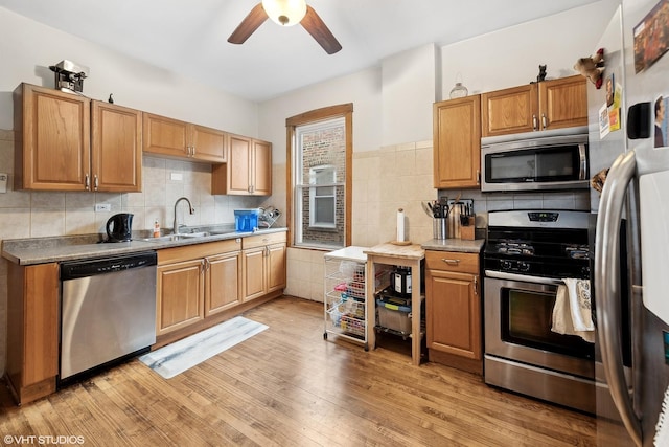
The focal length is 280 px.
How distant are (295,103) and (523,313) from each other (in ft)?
11.6

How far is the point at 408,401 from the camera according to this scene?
1.84 metres

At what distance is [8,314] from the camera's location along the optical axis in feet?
6.95

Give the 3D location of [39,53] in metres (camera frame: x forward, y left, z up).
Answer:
(2.33, 2.46, 1.41)

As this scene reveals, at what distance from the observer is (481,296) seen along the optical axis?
6.75 ft

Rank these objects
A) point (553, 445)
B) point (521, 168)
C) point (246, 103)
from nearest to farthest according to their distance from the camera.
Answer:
1. point (553, 445)
2. point (521, 168)
3. point (246, 103)

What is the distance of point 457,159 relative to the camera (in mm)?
2436

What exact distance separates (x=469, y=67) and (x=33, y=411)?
4.26 meters

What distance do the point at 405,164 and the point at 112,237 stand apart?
2.88 meters

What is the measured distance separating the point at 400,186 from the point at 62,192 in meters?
3.09

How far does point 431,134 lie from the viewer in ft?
9.02

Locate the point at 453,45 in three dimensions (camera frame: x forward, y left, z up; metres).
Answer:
(2.77, -1.17, 1.76)

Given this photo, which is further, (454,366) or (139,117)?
(139,117)

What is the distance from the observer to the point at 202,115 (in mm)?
3572

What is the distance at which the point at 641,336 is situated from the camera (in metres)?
0.63

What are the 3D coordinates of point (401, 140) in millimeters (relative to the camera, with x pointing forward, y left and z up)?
(2924, -703, 860)

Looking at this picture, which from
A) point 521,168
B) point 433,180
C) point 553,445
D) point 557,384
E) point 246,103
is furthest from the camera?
point 246,103

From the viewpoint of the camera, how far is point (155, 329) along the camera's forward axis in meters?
2.46

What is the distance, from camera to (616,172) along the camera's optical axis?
618 mm

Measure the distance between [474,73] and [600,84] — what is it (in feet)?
6.47

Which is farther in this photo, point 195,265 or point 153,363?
point 195,265

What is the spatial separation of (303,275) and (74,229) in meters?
2.40

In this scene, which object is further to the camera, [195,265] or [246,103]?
[246,103]
